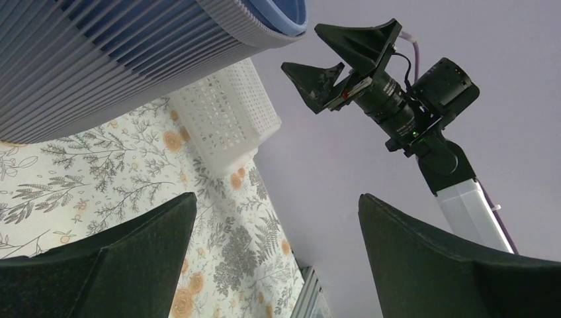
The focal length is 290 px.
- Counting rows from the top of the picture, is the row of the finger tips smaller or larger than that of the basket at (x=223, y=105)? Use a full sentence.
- The row number is larger for the finger tips.
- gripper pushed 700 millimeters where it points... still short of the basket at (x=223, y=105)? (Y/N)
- N
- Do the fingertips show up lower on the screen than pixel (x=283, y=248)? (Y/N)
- N.
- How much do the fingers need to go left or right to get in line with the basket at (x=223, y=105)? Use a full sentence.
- The lateral move that lines the hand up with the basket at (x=223, y=105) is 10.8 centimeters to the left.
